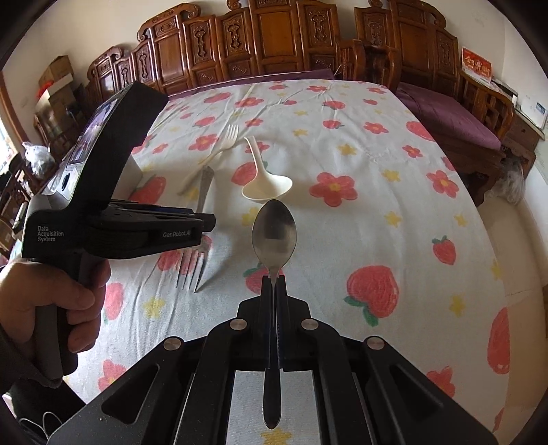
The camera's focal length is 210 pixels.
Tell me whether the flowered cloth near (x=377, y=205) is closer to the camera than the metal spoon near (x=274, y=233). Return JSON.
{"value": false}
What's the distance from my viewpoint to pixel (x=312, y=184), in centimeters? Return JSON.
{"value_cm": 24.1}
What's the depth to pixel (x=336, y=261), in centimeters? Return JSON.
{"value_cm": 18.3}
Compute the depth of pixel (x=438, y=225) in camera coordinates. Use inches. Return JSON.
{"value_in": 7.3}
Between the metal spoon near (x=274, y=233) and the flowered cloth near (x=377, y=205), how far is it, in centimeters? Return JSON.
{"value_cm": 13.9}
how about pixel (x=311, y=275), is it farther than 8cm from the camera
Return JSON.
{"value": true}
